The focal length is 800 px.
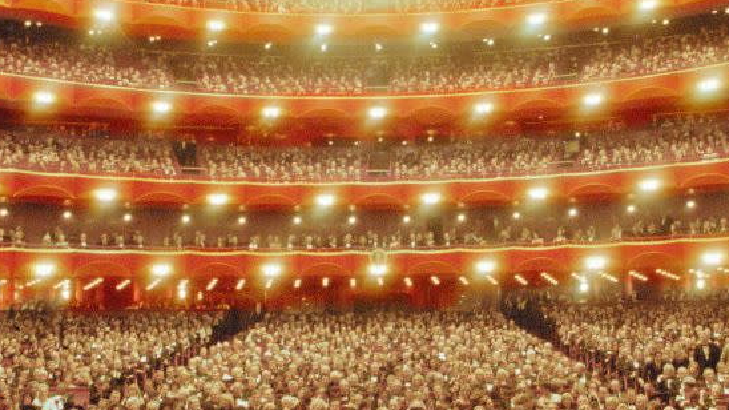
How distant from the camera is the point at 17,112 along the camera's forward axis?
106 ft

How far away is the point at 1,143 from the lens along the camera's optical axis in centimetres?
3113

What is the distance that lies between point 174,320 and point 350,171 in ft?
33.2

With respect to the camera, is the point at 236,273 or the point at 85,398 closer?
the point at 85,398

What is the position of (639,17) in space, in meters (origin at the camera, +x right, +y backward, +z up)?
(11.04, -31.94, 7.49)

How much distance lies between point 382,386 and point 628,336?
875 centimetres

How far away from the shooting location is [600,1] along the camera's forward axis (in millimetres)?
31689

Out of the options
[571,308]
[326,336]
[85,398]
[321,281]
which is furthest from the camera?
[321,281]

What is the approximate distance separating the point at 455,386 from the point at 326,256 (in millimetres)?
17195

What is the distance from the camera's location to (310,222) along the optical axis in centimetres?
3470

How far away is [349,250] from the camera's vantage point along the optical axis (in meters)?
31.2

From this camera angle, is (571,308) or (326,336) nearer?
(326,336)

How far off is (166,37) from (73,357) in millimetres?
18727

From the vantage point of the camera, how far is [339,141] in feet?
118

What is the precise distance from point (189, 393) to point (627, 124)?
25095 millimetres

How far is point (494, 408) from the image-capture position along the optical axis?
42.7ft

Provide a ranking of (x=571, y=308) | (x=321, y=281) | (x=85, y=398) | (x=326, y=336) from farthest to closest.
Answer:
(x=321, y=281) → (x=571, y=308) → (x=326, y=336) → (x=85, y=398)

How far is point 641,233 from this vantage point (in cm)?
3020

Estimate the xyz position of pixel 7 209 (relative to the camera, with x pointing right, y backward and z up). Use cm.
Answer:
(-1386, -3147, -20)

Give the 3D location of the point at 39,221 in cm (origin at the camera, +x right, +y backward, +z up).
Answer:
(-1288, -3205, -68)

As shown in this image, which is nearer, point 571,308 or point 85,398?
point 85,398

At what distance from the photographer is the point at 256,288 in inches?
1337

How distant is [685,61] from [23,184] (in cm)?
2547
